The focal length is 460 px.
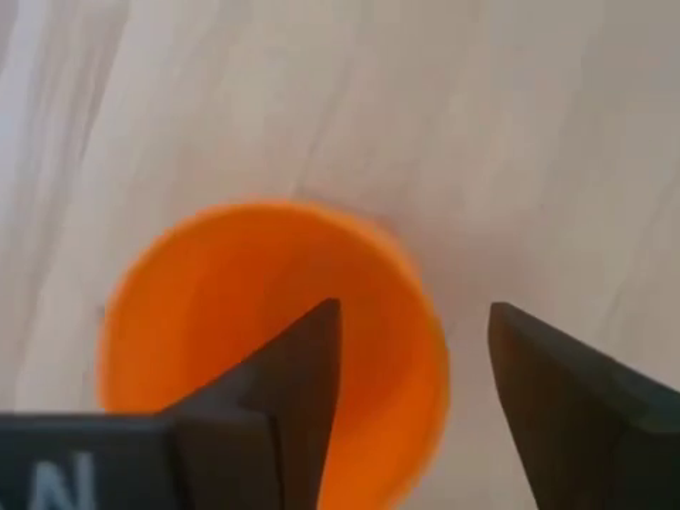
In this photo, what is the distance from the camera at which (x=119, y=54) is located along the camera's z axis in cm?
20.6

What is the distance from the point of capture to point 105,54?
0.679 feet

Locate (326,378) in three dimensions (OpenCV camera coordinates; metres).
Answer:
(-0.002, 0.023, 0.084)

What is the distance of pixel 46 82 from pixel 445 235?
0.616 ft

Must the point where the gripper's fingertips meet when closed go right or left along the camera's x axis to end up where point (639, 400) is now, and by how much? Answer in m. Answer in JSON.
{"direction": "right", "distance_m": 0.022}

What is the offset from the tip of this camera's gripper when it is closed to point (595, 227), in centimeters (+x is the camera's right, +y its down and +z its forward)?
(8.7, -3.0, 7.4)

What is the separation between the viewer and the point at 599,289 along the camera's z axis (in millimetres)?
183

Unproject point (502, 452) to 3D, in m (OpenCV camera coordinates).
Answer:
(0.071, 0.086, 0.194)

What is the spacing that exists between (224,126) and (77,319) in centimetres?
11.1

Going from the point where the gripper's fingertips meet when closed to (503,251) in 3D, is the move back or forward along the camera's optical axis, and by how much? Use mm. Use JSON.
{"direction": "forward", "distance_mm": 80}

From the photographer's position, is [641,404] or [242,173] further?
[242,173]

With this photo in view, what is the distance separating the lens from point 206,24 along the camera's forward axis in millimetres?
199

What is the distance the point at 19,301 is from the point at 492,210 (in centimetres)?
21.7

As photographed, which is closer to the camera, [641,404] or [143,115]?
[641,404]

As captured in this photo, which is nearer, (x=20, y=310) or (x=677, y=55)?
(x=677, y=55)

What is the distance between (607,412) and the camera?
6.0cm

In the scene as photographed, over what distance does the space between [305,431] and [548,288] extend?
0.490ft

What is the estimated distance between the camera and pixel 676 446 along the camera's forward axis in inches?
1.89

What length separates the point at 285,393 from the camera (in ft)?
0.212

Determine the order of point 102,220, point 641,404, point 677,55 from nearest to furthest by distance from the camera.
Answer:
point 641,404 → point 677,55 → point 102,220

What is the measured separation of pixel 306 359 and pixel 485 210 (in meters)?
0.136

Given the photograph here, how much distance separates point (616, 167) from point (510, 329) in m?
0.130

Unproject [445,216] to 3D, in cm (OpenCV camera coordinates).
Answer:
(4.5, -1.6, 19.1)

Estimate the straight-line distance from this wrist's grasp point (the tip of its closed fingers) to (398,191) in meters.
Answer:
0.096

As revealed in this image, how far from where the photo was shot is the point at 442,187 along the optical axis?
0.623ft

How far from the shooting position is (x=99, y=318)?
217 millimetres

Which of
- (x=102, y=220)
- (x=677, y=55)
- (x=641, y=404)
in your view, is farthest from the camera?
(x=102, y=220)
